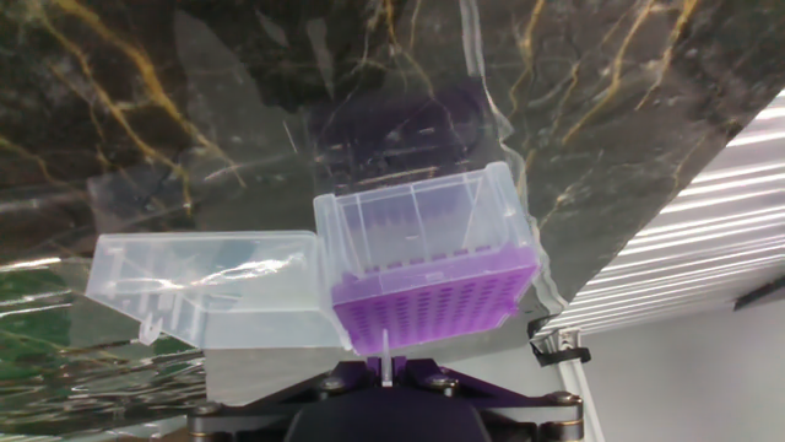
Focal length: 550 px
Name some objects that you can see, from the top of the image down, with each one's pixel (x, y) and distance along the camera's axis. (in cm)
1. purple pipette tip box: [439, 258]; 21.2 cm
2. black metal clamp: [563, 345]; 69.5 cm

